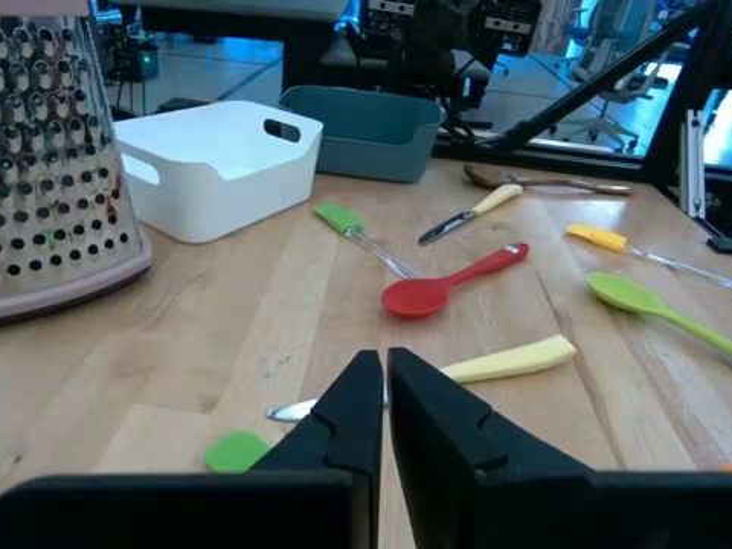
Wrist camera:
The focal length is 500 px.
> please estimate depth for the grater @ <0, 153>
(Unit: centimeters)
approx. 27.4 cm
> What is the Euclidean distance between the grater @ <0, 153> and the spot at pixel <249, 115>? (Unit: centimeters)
approx. 33.9 cm
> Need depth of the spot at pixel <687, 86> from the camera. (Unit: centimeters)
approx. 66.8 cm
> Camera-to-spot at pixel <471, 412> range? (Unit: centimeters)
approx. 7.4 cm
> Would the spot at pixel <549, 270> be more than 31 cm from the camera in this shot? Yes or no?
yes
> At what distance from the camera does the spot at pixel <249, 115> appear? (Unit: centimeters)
approx. 58.3 cm
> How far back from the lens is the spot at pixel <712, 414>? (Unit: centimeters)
approx. 33.3 cm
